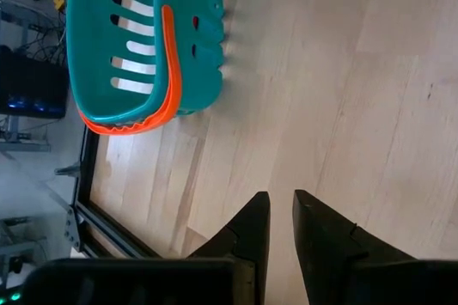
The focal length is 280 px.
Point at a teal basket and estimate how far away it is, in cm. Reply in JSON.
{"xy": [102, 43], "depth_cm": 32.5}
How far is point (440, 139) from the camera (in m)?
0.190
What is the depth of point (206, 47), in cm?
26.9
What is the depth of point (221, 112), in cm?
30.7
